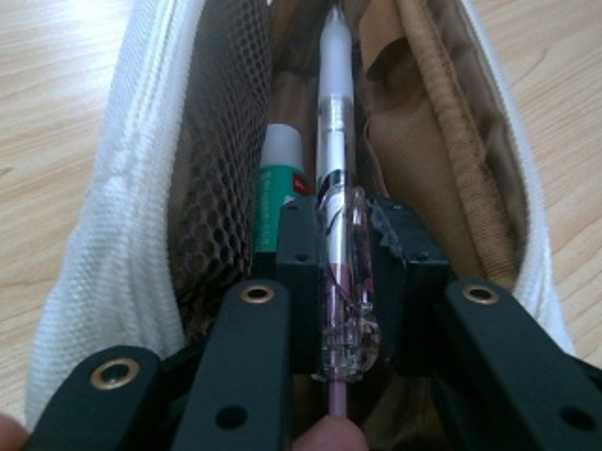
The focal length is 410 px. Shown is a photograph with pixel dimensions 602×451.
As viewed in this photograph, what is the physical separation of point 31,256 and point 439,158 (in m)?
0.165

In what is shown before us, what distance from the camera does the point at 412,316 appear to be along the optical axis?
0.253 ft

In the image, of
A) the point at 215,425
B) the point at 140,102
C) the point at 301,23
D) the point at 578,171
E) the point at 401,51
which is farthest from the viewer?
the point at 578,171

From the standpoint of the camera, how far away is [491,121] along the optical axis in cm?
8.8

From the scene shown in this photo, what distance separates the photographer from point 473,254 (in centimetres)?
7.9

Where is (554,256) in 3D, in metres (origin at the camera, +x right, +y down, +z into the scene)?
(0.124, 0.015, 0.198)

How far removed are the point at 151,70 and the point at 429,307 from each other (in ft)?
0.239

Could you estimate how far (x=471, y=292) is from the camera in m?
0.071

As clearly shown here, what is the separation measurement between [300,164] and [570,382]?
0.143 metres

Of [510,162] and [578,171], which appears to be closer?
[510,162]

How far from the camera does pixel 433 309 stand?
0.075m

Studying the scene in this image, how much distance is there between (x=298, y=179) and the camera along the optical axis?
17.6 cm

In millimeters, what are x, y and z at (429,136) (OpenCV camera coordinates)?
(35, -24, 110)

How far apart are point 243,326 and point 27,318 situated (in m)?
0.135

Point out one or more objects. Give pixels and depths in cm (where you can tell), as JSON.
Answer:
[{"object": "green-labelled tube", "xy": [279, 185], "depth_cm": 17.0}, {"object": "pen", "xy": [337, 170]}, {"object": "open white pencil case", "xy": [106, 245]}]

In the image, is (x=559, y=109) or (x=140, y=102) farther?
(x=559, y=109)

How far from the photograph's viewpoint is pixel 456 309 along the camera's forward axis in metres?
0.067

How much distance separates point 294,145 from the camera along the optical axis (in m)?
0.185
